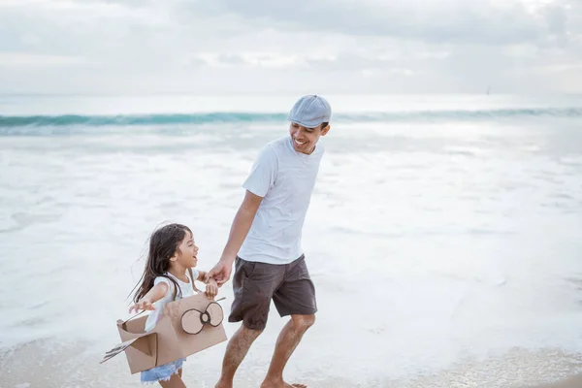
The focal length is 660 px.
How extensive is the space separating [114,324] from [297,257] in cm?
196

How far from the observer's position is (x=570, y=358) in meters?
4.15

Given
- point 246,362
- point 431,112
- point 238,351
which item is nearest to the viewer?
point 238,351

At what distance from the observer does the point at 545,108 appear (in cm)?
4003

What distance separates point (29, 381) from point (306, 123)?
228 centimetres

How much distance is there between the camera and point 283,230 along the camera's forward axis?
10.8 feet

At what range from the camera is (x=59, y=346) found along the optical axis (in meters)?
4.34

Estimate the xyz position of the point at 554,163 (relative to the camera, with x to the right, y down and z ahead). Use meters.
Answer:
(5.83, -0.68, 14.53)

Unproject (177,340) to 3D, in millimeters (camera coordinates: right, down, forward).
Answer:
(-489, 636, 2840)

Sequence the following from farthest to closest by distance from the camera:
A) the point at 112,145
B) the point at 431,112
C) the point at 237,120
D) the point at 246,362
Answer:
the point at 431,112 > the point at 237,120 > the point at 112,145 > the point at 246,362

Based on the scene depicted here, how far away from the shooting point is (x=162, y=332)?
284cm

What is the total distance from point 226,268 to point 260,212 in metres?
0.35

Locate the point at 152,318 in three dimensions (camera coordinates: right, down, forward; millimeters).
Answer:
(-621, 560, 2945)

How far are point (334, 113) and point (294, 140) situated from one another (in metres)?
31.6

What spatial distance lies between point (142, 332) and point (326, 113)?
4.47 feet

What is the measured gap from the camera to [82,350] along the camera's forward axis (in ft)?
14.1

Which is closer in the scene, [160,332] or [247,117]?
[160,332]

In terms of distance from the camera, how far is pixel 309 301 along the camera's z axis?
3490 millimetres

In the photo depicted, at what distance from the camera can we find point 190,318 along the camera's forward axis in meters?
2.90

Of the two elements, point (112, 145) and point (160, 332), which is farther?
point (112, 145)

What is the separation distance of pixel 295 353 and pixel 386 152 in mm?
14378

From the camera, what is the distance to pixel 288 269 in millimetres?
3383

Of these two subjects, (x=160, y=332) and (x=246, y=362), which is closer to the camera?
(x=160, y=332)
